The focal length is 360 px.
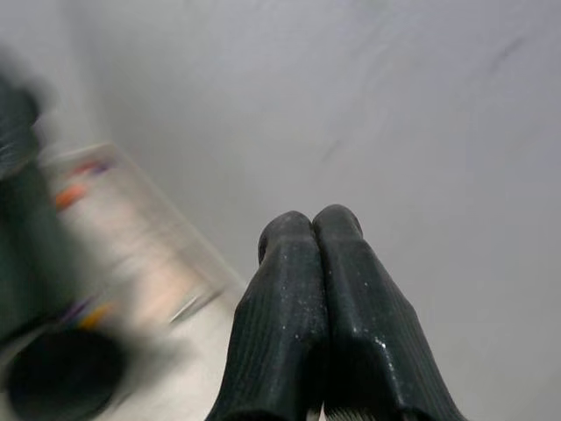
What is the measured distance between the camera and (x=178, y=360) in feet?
2.843

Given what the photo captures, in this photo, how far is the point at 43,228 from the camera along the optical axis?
821mm

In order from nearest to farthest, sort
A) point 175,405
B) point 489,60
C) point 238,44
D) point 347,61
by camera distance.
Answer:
point 489,60 < point 347,61 < point 238,44 < point 175,405

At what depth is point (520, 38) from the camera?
29.9 cm

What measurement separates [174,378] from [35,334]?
390 millimetres

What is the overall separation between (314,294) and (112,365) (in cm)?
95.1

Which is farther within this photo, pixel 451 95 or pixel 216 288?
pixel 216 288

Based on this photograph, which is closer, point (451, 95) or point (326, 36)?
point (451, 95)

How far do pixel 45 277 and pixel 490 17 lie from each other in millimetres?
952

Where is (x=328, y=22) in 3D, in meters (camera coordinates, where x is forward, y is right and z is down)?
(0.441, 0.059, -0.231)

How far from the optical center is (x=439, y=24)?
0.343 meters

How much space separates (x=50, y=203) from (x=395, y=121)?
31.73 inches

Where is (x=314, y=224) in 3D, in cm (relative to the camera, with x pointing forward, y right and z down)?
(9.6, 0.9, 0.5)

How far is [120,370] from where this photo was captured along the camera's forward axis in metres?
0.835

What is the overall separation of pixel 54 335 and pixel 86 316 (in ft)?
0.257

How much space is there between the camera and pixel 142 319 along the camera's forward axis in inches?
36.77

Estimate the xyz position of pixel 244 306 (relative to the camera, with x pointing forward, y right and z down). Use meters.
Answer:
(0.062, -0.006, 0.017)

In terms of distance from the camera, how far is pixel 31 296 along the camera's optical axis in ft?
2.797

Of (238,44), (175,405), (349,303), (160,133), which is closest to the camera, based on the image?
(349,303)

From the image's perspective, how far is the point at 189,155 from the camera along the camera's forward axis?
889mm

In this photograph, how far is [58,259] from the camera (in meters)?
0.840

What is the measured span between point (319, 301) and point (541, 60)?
0.342 meters

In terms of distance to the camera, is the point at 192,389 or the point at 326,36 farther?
the point at 192,389
